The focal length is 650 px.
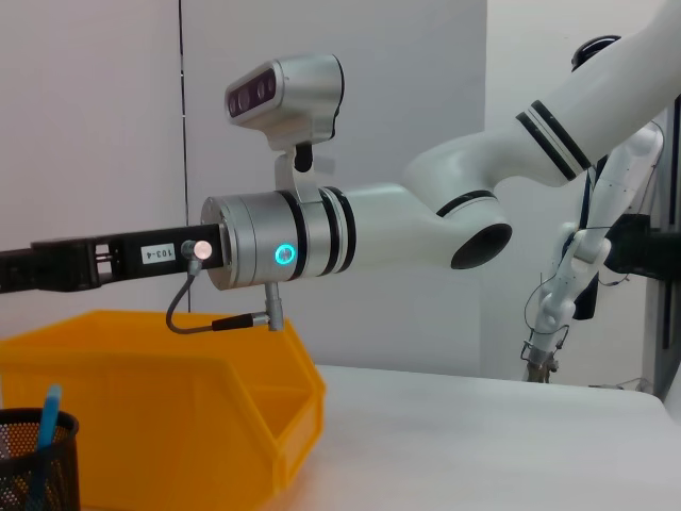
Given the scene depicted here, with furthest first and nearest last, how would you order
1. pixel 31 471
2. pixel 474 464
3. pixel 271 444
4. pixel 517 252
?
pixel 517 252 > pixel 474 464 > pixel 271 444 > pixel 31 471

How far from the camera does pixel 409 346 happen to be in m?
0.834

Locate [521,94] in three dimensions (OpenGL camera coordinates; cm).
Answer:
(68.7, 60.1, -238.6)

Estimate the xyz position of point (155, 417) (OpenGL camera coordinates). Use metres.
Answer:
(-0.120, -0.107, -0.439)

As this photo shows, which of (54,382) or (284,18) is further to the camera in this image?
(284,18)

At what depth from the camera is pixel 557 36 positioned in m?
2.360

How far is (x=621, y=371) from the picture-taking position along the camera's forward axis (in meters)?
2.329

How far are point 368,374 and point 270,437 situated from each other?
1.290 ft

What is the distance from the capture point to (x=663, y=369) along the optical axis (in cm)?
183.3

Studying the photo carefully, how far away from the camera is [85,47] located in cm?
69.8

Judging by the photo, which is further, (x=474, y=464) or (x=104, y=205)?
(x=104, y=205)

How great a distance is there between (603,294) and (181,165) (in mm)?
1851

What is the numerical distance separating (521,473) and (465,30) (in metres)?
0.524

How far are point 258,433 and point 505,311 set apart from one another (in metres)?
2.060

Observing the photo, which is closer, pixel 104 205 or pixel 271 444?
pixel 271 444

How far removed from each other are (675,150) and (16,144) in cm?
182.4

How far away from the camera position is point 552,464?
54.3 cm

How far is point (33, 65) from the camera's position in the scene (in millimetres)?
625

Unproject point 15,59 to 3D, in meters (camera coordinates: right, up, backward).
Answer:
(-0.293, 0.184, -0.604)

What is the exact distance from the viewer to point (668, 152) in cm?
190.3

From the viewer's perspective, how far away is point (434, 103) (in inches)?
31.76

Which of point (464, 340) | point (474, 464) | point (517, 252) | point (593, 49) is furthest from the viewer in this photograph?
point (517, 252)

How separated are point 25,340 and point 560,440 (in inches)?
18.08
